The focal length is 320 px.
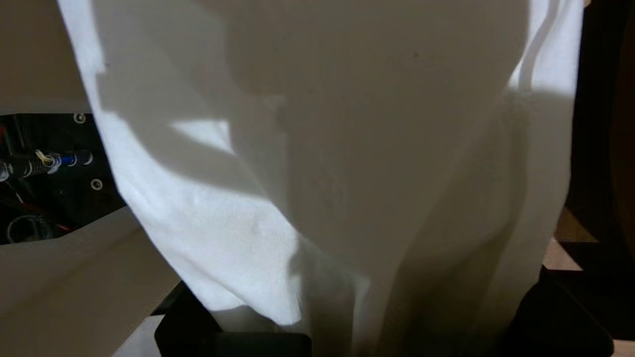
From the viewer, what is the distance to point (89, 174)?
0.896ft

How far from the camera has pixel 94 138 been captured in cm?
27.3
